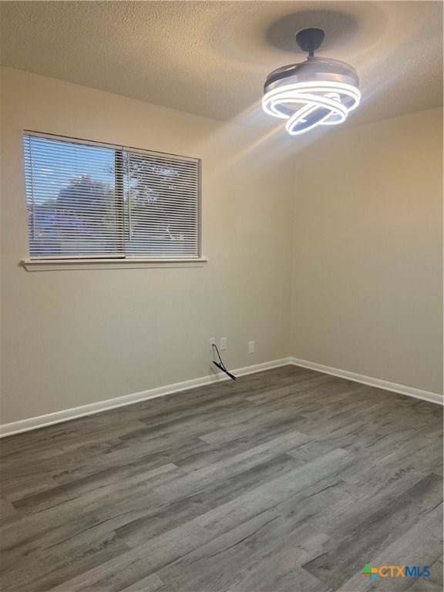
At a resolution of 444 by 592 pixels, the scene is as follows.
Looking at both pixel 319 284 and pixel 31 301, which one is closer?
pixel 31 301

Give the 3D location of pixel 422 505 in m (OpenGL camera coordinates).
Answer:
(1.03, -1.08, -2.15)

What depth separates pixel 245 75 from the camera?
2.73 metres

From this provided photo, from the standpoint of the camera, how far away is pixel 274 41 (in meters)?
2.29

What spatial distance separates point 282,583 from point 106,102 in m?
3.17

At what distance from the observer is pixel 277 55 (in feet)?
8.08

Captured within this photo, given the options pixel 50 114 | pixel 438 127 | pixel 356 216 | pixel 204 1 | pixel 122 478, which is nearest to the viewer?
pixel 204 1

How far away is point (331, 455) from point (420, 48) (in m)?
2.46

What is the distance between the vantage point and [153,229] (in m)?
3.51

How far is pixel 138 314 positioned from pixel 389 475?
7.12 feet

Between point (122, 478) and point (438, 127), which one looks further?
point (438, 127)

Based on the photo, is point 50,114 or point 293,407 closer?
point 50,114

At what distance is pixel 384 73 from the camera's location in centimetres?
269

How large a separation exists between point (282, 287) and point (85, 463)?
8.98 feet

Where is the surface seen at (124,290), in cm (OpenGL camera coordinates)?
(-79, 5, -338)

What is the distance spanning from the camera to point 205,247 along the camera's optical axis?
3.83 metres

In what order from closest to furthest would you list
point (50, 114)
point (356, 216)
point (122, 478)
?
point (122, 478)
point (50, 114)
point (356, 216)

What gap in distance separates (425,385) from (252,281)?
184 centimetres

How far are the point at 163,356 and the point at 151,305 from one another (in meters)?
0.47

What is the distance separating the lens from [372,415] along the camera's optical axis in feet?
10.7

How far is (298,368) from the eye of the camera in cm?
453

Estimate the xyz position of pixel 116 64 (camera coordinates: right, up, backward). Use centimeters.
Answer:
(-66, 145, -261)

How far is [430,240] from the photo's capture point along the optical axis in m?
3.51
